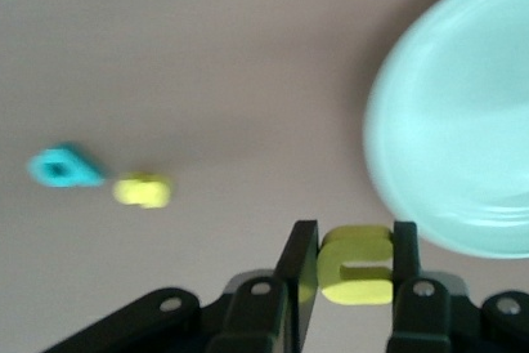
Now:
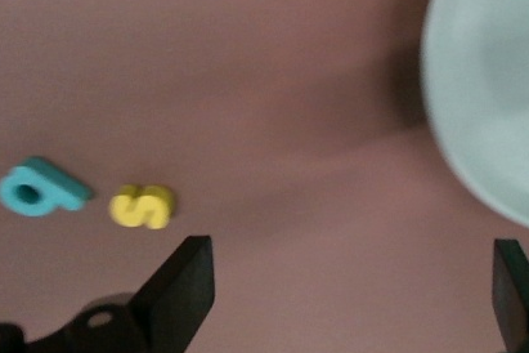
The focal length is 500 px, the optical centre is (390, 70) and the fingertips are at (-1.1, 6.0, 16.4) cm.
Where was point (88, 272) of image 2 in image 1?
[92, 235]
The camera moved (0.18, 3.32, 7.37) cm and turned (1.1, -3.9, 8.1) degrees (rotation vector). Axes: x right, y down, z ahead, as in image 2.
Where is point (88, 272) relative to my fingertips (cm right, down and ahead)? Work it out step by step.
Match in image 1: (92, 235)
Lens distortion: small
Without the rotation = (92, 235) rotated by (-1.1, 3.9, -8.1) degrees = (160, 277)
Shift in x = 160 - 88 = 72 px
Pixels from centre = 160 - 390 = -230 px
Depth = (focal length * move right - pixels from centre * move ahead) / shift = (500 * 0.18 - (-230) * 7.37) / 72 = (90 - (-1695.1)) / 72 = 1785.1 / 72 = 24.8 cm
Right of the camera: about -15.2 cm
Down from the camera: about 10.2 cm
From the fingertips = (right, down, depth) - fingertips = (-15.2, 10.2, 24.8) - (-1.1, 6.0, 16.4) = (-14.1, 4.2, 8.4) cm
Would the fingertips close on that exact spot? no
